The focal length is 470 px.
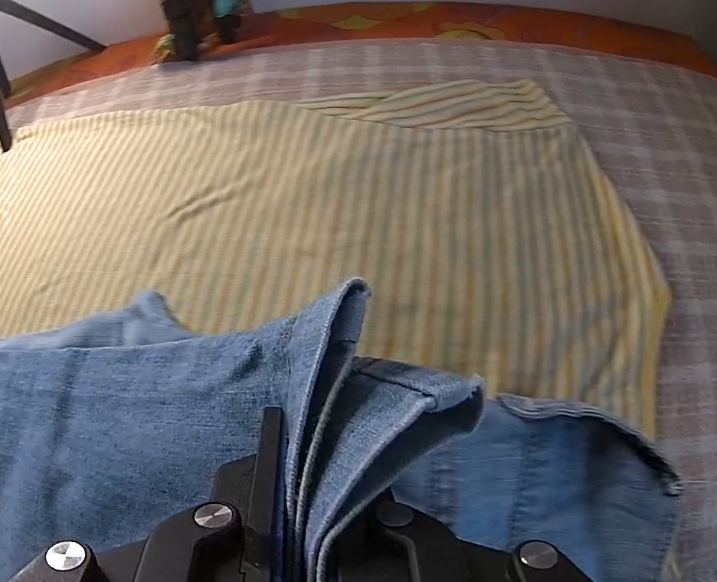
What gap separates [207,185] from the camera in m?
0.301

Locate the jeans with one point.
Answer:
(45, 432)

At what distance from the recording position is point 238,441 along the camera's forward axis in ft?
0.557

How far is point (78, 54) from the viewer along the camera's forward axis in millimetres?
454

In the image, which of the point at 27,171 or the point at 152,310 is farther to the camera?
the point at 27,171

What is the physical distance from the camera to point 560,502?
0.534ft

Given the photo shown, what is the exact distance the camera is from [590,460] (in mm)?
168

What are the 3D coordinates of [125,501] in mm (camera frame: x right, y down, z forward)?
(-100, 93, 173)

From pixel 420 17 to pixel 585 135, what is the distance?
20.8 centimetres

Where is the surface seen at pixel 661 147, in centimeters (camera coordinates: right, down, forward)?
(23.6, -10.9, 29.6)

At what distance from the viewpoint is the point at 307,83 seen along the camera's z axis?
351 millimetres

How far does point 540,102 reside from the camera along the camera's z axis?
0.313 meters

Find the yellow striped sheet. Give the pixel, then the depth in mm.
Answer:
(290, 201), 286 mm

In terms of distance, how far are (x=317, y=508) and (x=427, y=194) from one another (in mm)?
224

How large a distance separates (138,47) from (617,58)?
49.5 cm

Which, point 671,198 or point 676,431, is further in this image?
point 671,198

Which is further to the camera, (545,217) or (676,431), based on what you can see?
(545,217)

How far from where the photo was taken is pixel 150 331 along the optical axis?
0.218 m

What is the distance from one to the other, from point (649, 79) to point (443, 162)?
24.7 centimetres
